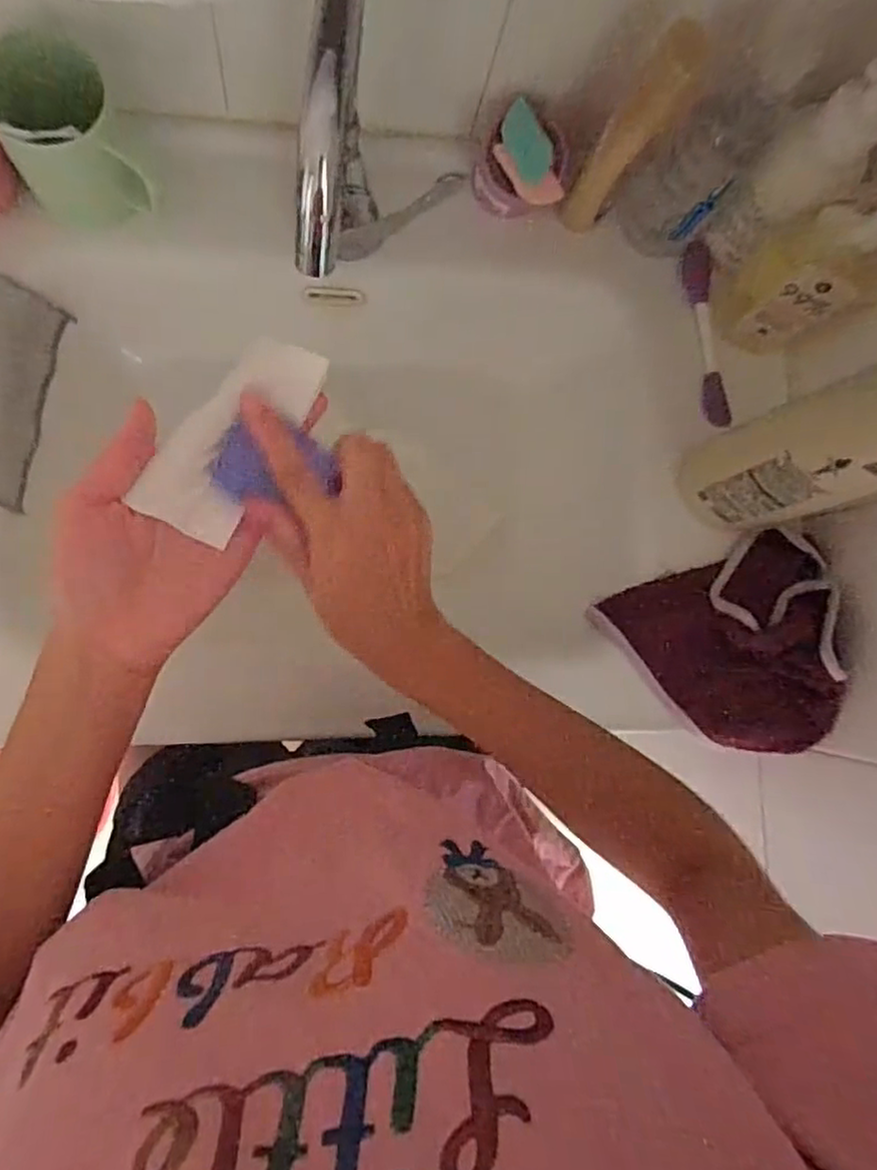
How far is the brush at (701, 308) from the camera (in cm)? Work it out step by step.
Edges: (692, 241), (715, 428)
True span across the line of sight ≈ 16.4 cm
Span in the image = √((715 - 692)² + (428 - 241)²) = 188 px
Focal length ≈ 670 px
Depth = focal length · true span / span in the image = 670 · 16.4 / 188 = 58.4 cm
